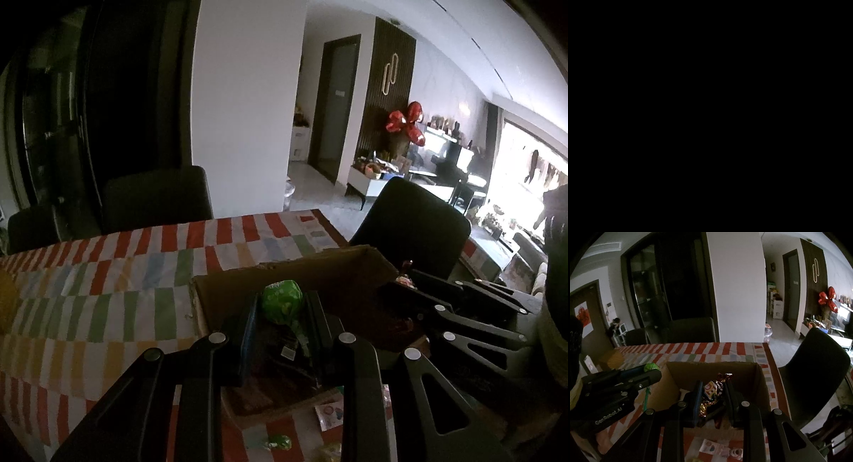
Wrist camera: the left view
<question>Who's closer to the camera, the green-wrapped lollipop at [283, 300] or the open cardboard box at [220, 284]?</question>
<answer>The green-wrapped lollipop</answer>
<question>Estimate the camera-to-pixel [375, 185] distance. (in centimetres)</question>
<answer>212.2 cm</answer>
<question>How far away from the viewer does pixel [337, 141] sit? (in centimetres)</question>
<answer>272.7 cm</answer>
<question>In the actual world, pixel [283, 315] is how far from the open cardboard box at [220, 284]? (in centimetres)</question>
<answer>13.0 cm</answer>
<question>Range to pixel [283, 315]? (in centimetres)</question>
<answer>11.0 cm</answer>
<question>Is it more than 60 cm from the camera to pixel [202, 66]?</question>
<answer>Yes</answer>
